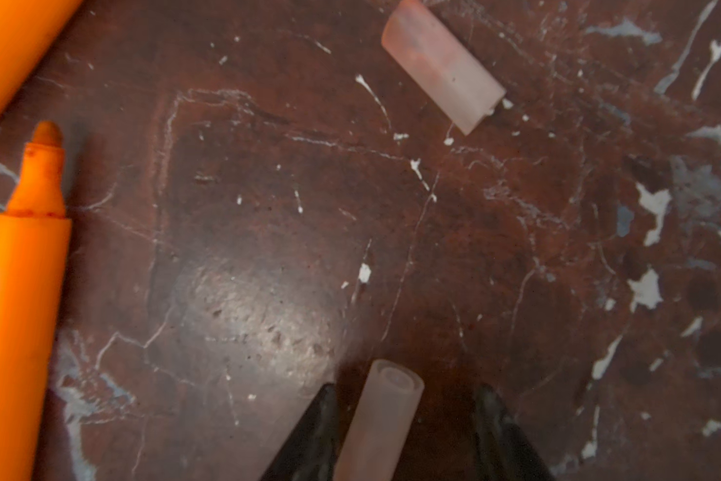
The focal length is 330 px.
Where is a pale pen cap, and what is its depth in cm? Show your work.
Position in the image: (380, 427)
Edges: (349, 427), (403, 446)
Apparent size = √((403 - 349)² + (446 - 427)²) = 57 px
Actual size ≈ 1.6 cm
Depth = focal length · actual size / apparent size = 330 · 1.6 / 57 = 9.3 cm
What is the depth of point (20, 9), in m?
0.094
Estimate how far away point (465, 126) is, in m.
0.094
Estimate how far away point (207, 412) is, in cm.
10.0
